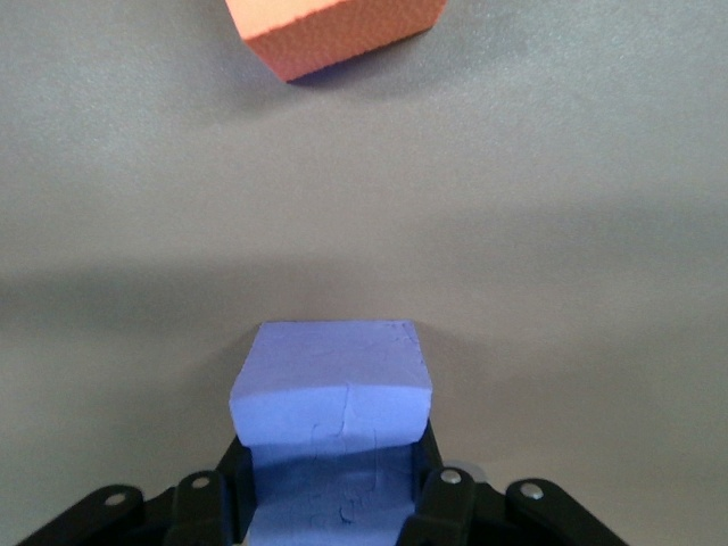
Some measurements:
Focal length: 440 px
**Question:** Check: point (407, 60) nearer than 30 cm to camera?
(a) Yes
(b) No
**Answer:** a

**Question:** Looking at this photo, what's the depth of the purple block at pixel (333, 393)?
(a) 5.0 cm
(b) 3.1 cm
(c) 8.1 cm
(d) 13.1 cm
**Answer:** d

**Question:** how far is it the purple block at pixel (333, 393) to point (407, 60)
(a) 12.2 cm
(b) 8.3 cm
**Answer:** a

**Question:** Given 10 cm, is point (84, 155) nearer the camera than that?
(a) No
(b) Yes
**Answer:** a

**Question:** distance point (709, 102) and point (433, 198)
(a) 11.2 cm
(b) 7.6 cm
**Answer:** a

**Question:** Is point (709, 102) farther from the camera than point (474, 520), or is it the other way around?
(a) point (474, 520)
(b) point (709, 102)
**Answer:** b

**Question:** So how far away from us is point (320, 322) in this picture?
(a) 8.5 cm
(b) 18.5 cm
**Answer:** b

